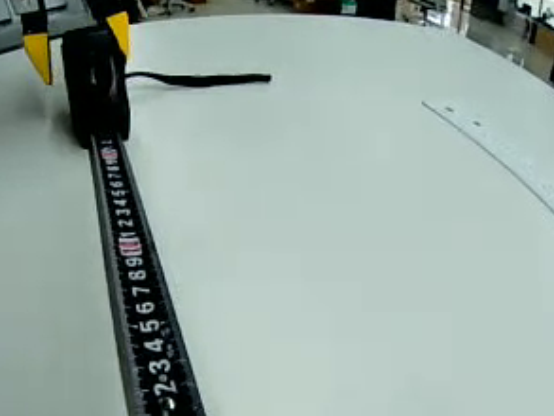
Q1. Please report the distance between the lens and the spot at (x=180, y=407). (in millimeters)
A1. 124 millimeters.

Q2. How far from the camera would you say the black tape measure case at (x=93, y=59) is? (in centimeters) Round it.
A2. 26 centimeters.

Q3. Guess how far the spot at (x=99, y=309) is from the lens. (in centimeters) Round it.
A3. 17 centimeters.

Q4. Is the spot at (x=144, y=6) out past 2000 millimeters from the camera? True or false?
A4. True.

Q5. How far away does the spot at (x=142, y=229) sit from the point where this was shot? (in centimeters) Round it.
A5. 20 centimeters.

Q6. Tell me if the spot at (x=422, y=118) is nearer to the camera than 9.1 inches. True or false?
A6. False.

